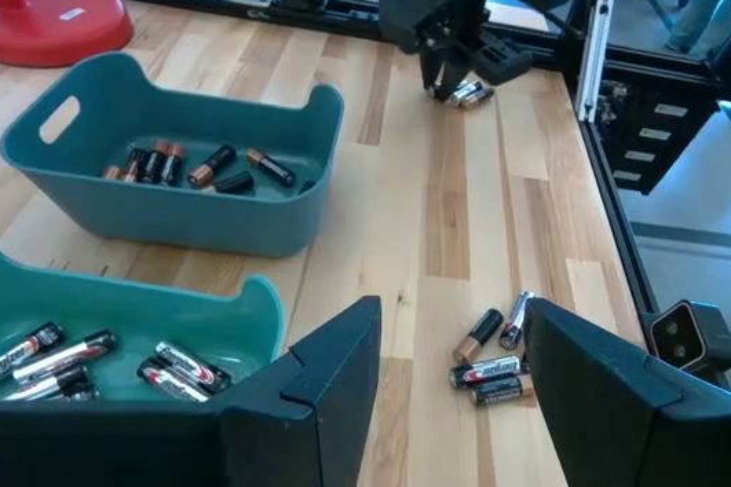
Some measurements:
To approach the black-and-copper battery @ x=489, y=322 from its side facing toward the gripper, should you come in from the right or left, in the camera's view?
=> left
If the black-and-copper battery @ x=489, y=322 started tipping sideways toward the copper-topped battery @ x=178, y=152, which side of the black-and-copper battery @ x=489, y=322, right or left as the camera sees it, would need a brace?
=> left
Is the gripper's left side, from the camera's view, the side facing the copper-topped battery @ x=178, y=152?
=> yes
